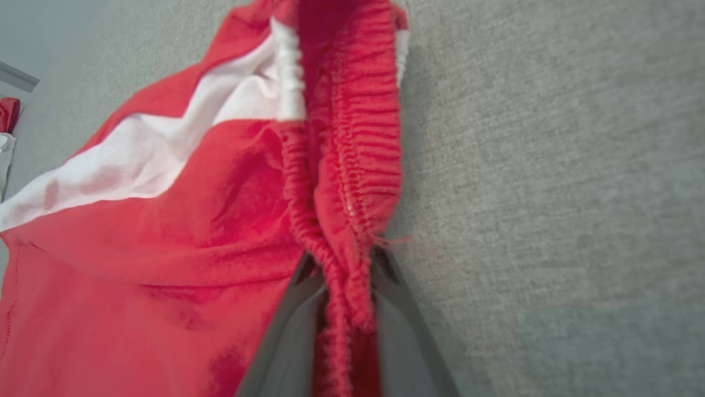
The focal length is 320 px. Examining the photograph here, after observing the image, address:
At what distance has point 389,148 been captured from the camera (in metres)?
0.085

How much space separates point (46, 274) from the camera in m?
0.166

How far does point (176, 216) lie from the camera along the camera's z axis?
0.111 m

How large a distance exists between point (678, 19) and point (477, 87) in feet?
0.154

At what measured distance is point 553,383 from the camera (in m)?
0.073

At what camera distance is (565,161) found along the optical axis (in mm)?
81

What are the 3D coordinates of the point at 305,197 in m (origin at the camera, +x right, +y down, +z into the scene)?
(-0.013, 0.000, 0.086)

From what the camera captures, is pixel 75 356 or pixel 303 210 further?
pixel 75 356

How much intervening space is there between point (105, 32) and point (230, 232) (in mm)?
295

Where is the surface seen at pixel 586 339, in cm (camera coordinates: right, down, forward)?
(5.2, 3.2, 7.2)

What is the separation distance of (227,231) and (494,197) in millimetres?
80

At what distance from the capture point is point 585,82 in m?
0.083

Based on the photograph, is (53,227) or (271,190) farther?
(53,227)

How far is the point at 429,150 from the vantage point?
9.7cm

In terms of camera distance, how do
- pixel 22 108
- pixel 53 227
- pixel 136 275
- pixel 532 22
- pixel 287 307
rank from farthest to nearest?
pixel 22 108
pixel 53 227
pixel 136 275
pixel 532 22
pixel 287 307

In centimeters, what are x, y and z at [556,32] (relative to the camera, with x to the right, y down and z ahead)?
(5.5, -4.5, 8.9)

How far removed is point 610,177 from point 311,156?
0.072m

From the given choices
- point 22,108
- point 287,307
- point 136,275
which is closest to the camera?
point 287,307

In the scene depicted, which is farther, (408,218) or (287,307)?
(408,218)

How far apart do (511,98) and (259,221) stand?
0.081 metres

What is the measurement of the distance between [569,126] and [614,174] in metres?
0.015

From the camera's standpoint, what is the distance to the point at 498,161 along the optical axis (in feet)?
0.288

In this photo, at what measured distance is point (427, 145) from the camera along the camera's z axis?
9.8 cm
